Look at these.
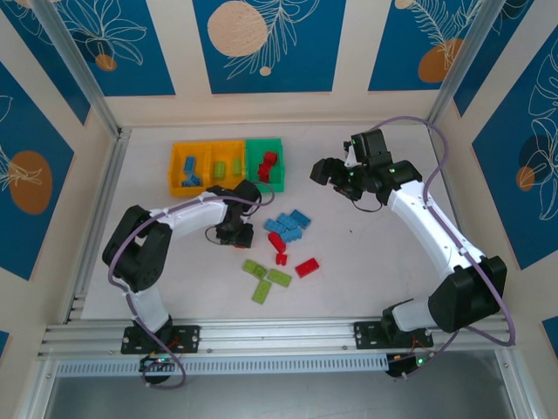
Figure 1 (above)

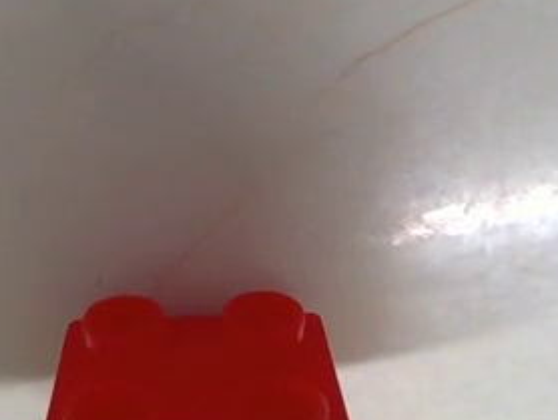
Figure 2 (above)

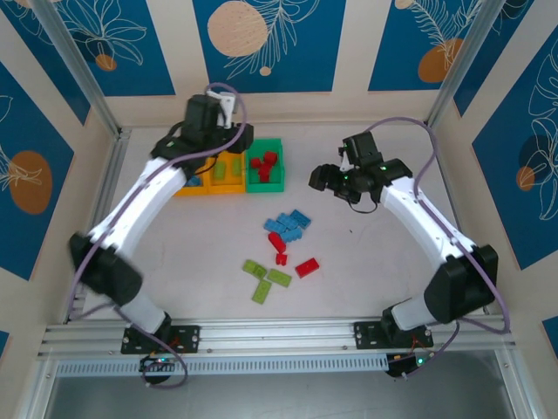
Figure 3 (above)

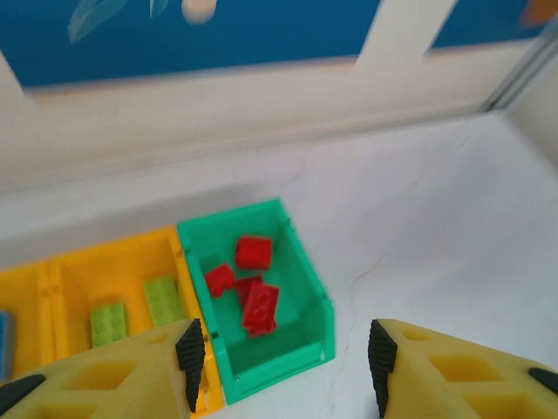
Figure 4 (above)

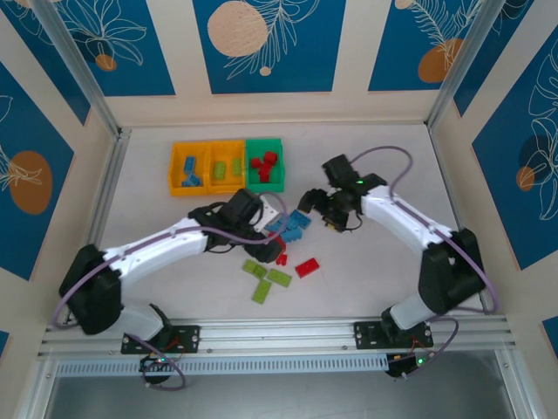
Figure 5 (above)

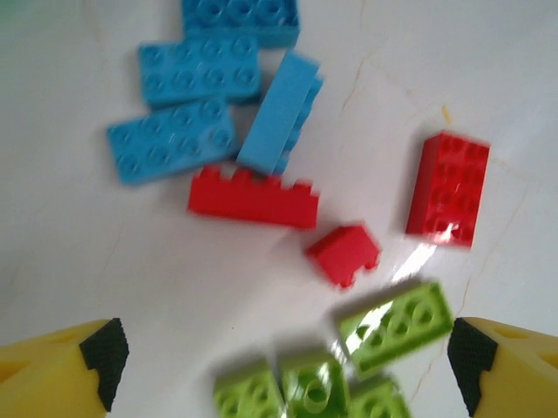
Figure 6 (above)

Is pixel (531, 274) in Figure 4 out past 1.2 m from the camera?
no

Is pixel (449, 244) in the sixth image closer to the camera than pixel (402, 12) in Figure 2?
no

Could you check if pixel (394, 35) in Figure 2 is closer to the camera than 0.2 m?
yes

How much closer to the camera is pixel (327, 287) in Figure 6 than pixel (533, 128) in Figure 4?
0.473 m

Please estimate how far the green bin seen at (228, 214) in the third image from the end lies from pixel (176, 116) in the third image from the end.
0.173 m

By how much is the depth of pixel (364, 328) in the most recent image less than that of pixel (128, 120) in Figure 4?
0.244 m

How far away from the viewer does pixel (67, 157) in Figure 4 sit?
0.448 m

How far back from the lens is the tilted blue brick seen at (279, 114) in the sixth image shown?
0.173 m

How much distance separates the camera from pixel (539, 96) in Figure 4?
0.652 m

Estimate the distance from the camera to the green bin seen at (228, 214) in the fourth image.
0.378 m

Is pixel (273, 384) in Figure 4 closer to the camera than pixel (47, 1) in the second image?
no

